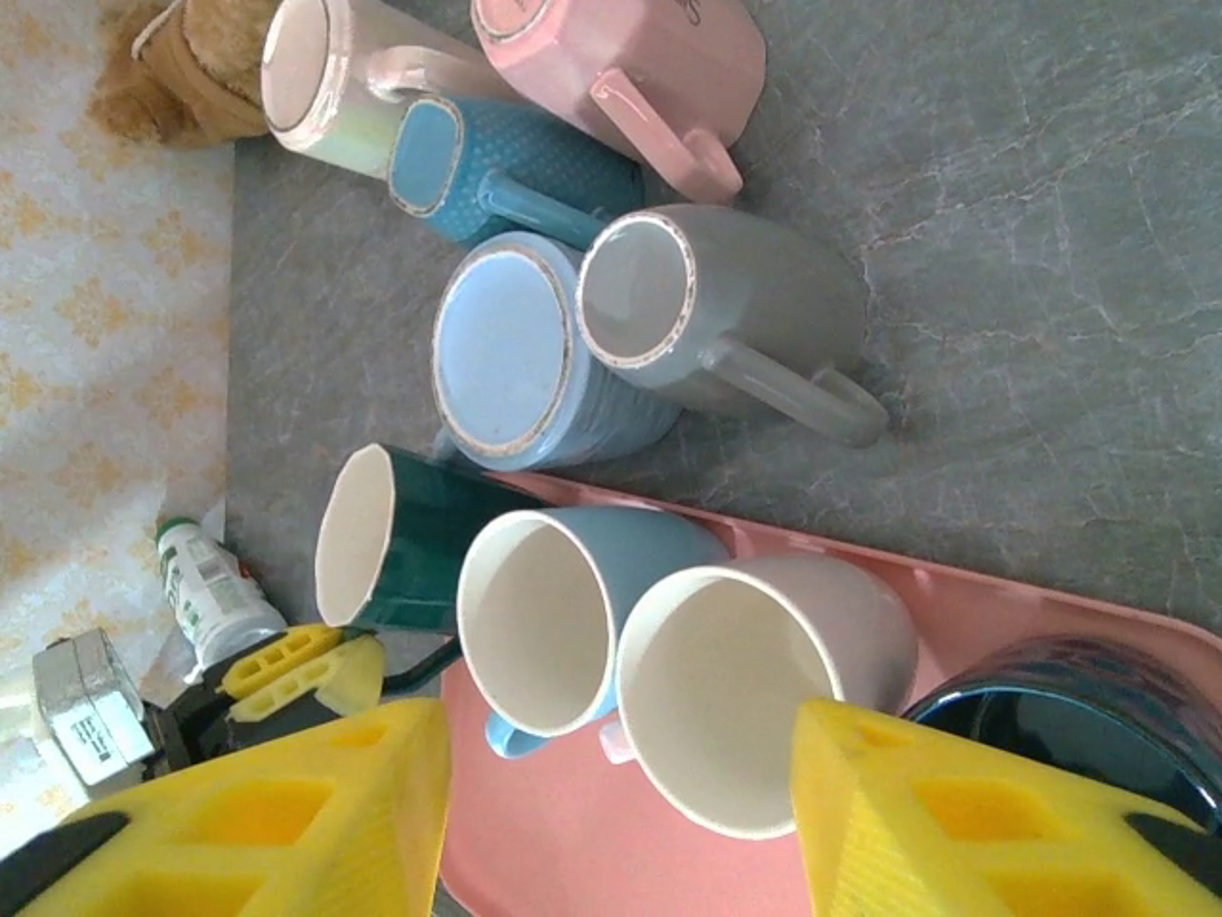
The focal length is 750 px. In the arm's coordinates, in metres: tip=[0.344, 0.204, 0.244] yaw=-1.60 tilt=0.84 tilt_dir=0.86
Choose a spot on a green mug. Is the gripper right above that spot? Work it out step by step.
Green mug: at (411, 539)
Spot straight below the gripper: (1039, 568)
Error right in the picture ≈ -0.207 m
Error up in the picture ≈ 0.006 m
Picture right, in the arm's axes = (cos(yaw), sin(yaw)) = (cos(-1.60), sin(-1.60)) = (-0.029, -1.000)
Picture up, in the arm's axes = (-sin(yaw), cos(yaw)) = (1.000, -0.029)
Move = error right · picture right + error up · picture up = -0.207 · (-0.029, -1.000) + 0.006 · (1.000, -0.029) = (0.012, 0.207) m
New position = tip + move = (0.344, 0.204) + (0.012, 0.207) = (0.356, 0.411) m
Distance to move = √(0.012² + 0.207²) = 0.207 m
Lined up (within 0.02 m)? 0.207 ≥ 0.02, so no
